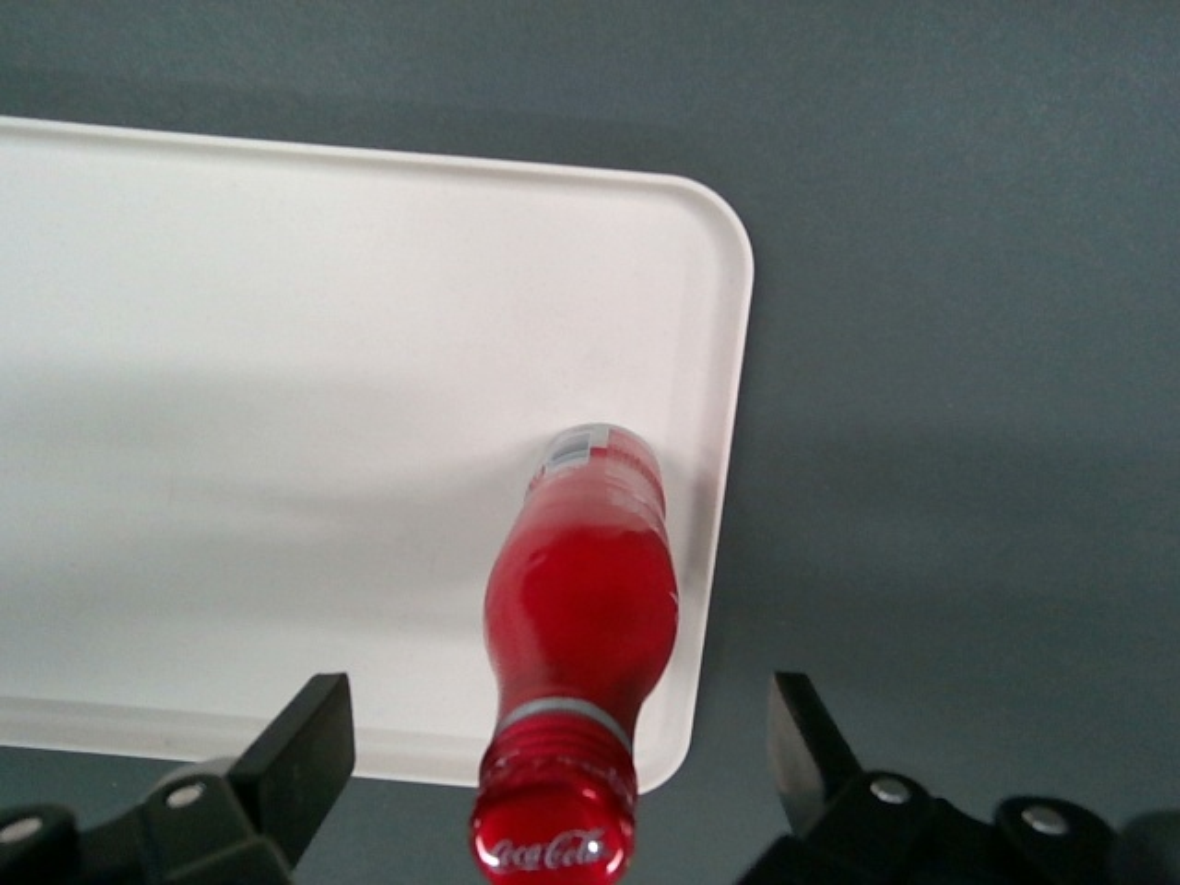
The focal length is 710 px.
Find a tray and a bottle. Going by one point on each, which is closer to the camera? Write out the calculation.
Tray: at (292, 364), depth ≈ 28.5 cm
Bottle: at (579, 607), depth ≈ 16.0 cm
Depths: 16.0 < 28.5
Closer to the camera: bottle
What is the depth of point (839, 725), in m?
0.327
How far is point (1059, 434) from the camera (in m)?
0.291
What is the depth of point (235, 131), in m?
0.265
